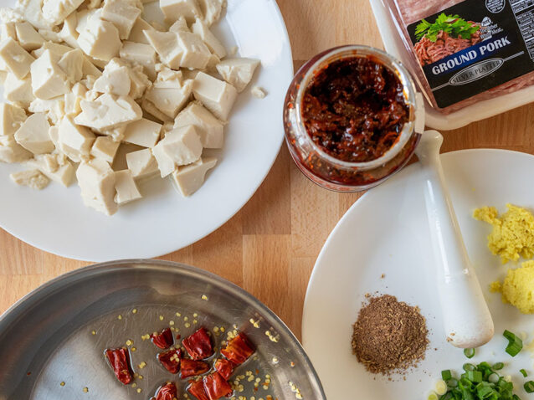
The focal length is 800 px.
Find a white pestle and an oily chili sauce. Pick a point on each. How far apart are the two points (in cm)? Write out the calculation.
White pestle: at (451, 258), depth ≈ 46.5 cm
Oily chili sauce: at (355, 109), depth ≈ 42.3 cm
Offset in the image plane ≈ 10.0 cm
Depth offset = 46.5 - 42.3 = 4.2 cm
Total distance = √(offset in the image plane² + depth offset²) = √(10.0² + 4.2²) = 10.8 cm
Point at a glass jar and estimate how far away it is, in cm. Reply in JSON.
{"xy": [336, 166], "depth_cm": 42.3}
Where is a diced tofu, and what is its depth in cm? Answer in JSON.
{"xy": [108, 112], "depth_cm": 45.1}
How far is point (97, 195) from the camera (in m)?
0.459
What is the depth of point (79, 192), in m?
0.477
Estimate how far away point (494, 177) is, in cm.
48.8
